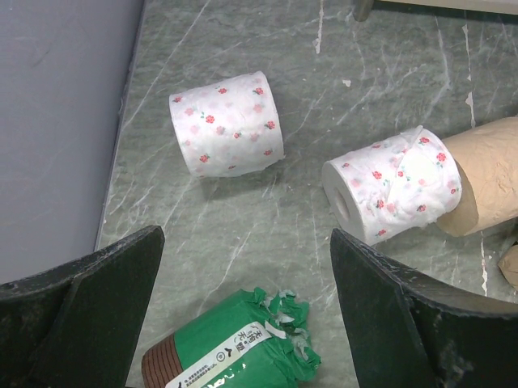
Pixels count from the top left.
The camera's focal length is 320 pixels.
1. Nudge the white patterned roll seen at 225,120 a little rightward in the picture: are the bare tan roll seen at 484,151 and the white patterned roll seen at 225,120 then closer together or further apart?
[A] further apart
[B] closer together
B
2. Which is nearer the left edge of the frame, the white patterned roll seen at 225,120 or the bare tan roll seen at 484,151?
[A] the bare tan roll
[B] the white patterned roll
B
